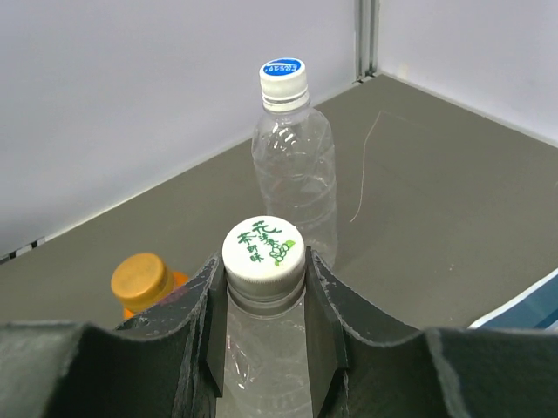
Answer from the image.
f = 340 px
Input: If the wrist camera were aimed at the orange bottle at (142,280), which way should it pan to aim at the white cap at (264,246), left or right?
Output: right
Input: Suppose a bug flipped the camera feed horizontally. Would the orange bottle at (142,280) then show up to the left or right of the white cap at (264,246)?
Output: right
